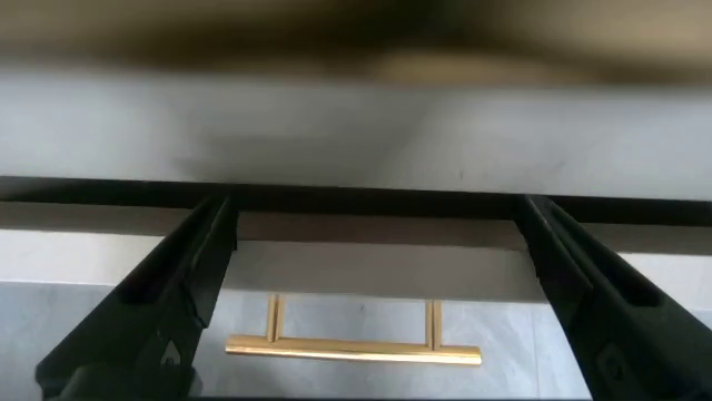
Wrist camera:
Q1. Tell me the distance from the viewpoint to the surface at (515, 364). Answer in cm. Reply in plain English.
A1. In this image, the depth of the surface at (515, 364) is roughly 58.9 centimetres.

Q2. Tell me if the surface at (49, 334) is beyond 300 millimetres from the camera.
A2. Yes.

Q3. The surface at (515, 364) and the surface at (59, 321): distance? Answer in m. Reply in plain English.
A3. The Euclidean distance from the surface at (515, 364) to the surface at (59, 321) measures 0.775 metres.

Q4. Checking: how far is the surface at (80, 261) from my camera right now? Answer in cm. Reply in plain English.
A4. In camera coordinates, the surface at (80, 261) has a depth of 12.2 centimetres.

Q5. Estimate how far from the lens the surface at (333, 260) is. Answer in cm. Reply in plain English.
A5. Measured from the camera, the surface at (333, 260) is 11.7 centimetres away.

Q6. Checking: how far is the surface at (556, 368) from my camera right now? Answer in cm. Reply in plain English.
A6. The surface at (556, 368) sits 58.6 centimetres from the camera.

